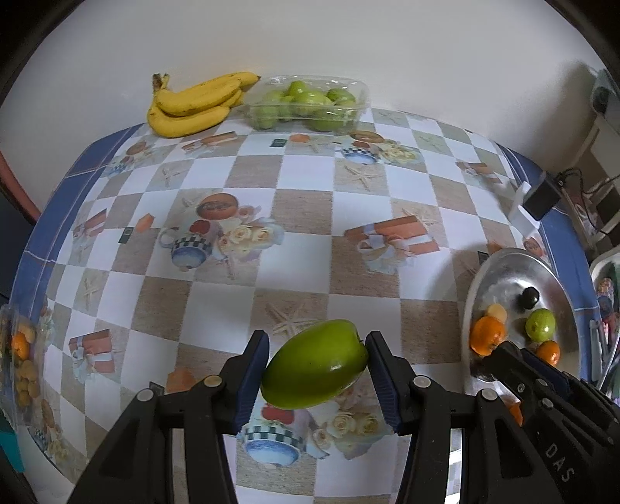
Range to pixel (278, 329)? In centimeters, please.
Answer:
19.6cm
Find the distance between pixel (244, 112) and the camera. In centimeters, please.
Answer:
35.4cm
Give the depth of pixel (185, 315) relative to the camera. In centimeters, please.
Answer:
19.7cm
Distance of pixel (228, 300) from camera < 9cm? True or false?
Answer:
false
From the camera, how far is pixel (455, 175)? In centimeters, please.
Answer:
28.9cm
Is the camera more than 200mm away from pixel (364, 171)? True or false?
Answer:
true
